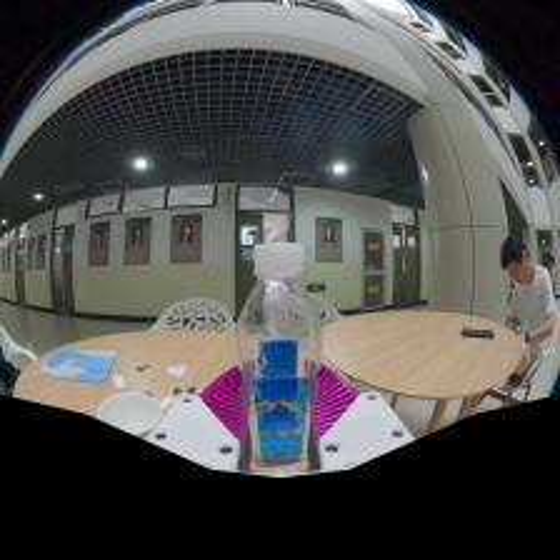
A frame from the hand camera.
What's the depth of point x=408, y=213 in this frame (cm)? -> 483.7 centimeters.
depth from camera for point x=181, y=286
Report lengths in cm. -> 381.0 centimeters.
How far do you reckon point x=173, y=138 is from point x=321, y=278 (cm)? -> 361.3 centimeters.
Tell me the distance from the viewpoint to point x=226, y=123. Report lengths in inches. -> 74.8 inches.
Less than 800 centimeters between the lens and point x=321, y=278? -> Yes.
